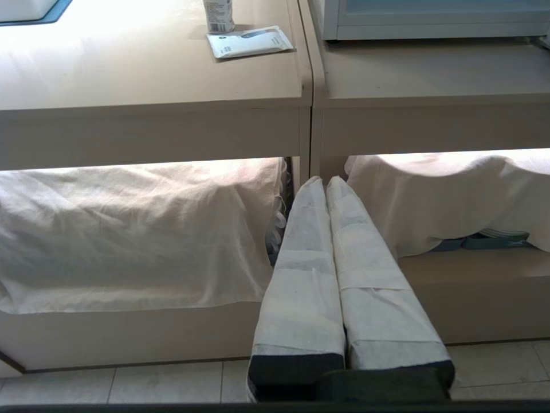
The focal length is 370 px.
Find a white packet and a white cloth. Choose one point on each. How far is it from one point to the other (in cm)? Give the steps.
White packet: pixel (266, 41), depth ~ 58.4 cm
White cloth: pixel (105, 238), depth ~ 80.2 cm
Difference in the image plane ~ 48.9 cm
Depth difference = 80.2 - 58.4 = 21.8 cm
Distance = sqrt(difference in the image plane**2 + depth difference**2) = sqrt(48.9**2 + 21.8**2) = 53.5 cm
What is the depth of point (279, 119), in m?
0.509
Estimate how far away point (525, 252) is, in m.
0.910
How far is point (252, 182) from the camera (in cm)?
78.3
